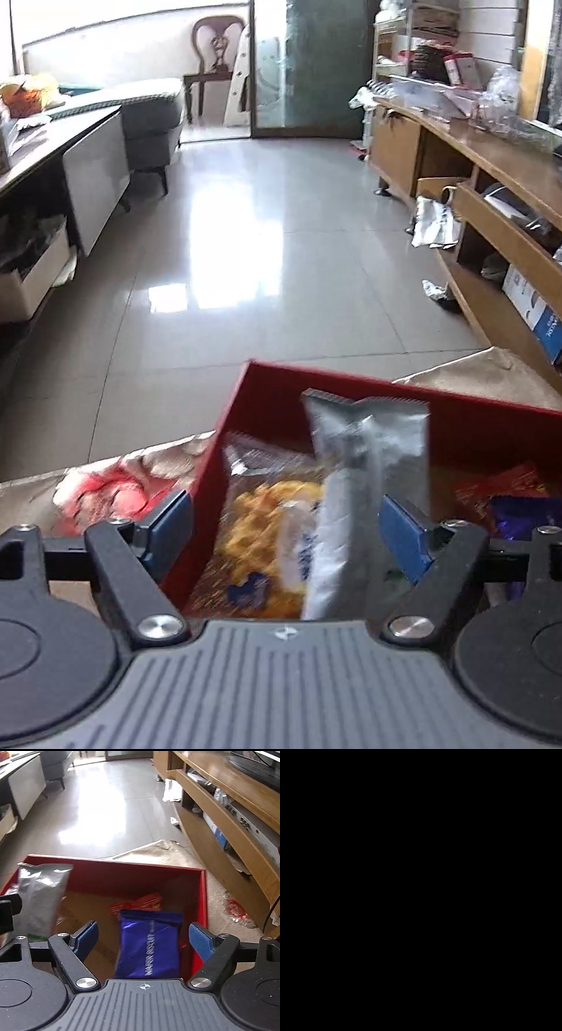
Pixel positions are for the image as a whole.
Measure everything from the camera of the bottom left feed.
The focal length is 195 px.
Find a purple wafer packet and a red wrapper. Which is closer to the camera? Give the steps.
Purple wafer packet: at (149, 944), depth ≈ 21.0 cm
Red wrapper: at (142, 902), depth ≈ 26.7 cm
Compare the depths: 21.0 < 26.7
Closer to the camera: purple wafer packet
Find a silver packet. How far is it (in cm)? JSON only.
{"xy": [41, 897], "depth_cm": 18.4}
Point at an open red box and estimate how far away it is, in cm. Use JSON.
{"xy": [119, 876], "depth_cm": 26.8}
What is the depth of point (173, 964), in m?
0.193
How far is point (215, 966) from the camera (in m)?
0.066
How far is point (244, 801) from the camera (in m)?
0.324
